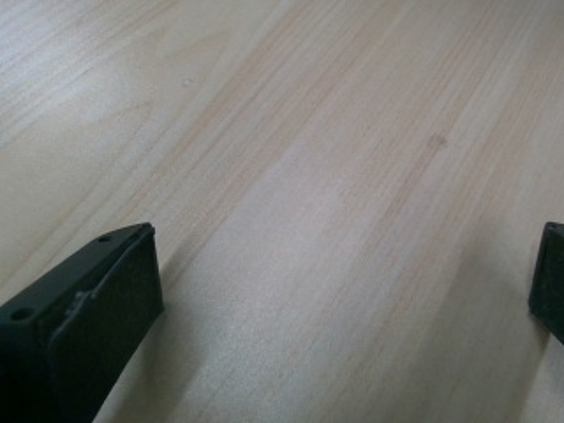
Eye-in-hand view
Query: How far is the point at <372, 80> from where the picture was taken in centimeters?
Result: 13.1
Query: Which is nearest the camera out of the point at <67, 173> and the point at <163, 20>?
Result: point at <67, 173>
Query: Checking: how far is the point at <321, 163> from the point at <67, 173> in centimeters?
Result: 7.7
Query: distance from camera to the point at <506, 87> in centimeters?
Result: 12.7
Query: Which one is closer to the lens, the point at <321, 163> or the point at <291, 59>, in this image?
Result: point at <321, 163>
